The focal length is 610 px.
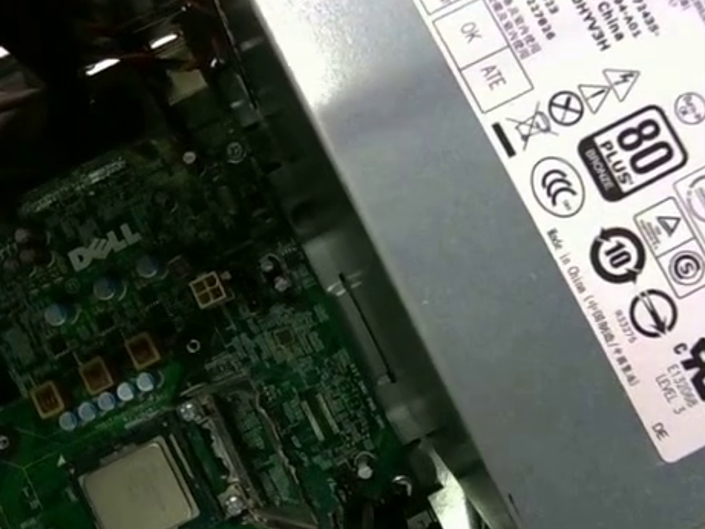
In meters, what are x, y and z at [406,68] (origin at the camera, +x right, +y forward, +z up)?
(0.007, 0.077, 0.025)

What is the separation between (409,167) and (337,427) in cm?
15.3

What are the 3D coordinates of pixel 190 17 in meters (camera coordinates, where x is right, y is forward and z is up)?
(-0.050, 0.185, 0.076)

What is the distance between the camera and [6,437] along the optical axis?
0.684ft

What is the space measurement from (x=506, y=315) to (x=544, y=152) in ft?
0.068

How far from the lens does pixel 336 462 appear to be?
21.2 centimetres

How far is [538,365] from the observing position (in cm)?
7.4

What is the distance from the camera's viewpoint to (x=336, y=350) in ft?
0.705

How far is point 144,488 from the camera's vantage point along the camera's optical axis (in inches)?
8.00

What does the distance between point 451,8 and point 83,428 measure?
19.3cm

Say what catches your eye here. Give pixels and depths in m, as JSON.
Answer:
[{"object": "power supply label", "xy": [583, 95], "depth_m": 0.077}]

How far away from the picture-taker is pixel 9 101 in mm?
144

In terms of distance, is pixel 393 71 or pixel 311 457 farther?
pixel 311 457

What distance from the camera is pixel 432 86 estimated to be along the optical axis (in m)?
0.077

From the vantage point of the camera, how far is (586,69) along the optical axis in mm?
77

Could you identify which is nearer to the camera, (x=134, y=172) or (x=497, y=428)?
(x=497, y=428)

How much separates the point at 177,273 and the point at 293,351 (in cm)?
4.9

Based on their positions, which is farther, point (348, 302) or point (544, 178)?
point (348, 302)
